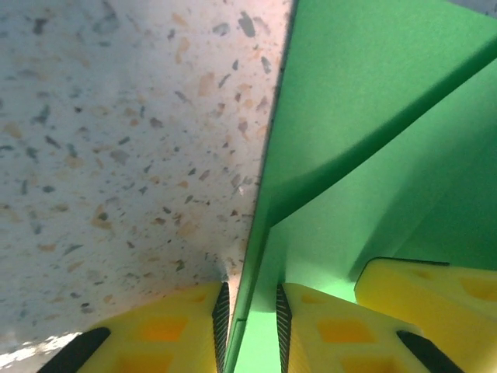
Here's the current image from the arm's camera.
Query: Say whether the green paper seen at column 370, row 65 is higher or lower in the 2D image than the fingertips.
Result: higher
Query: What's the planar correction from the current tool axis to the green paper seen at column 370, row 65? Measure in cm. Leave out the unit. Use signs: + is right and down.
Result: [+3, -7]
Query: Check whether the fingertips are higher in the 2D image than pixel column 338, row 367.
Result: yes
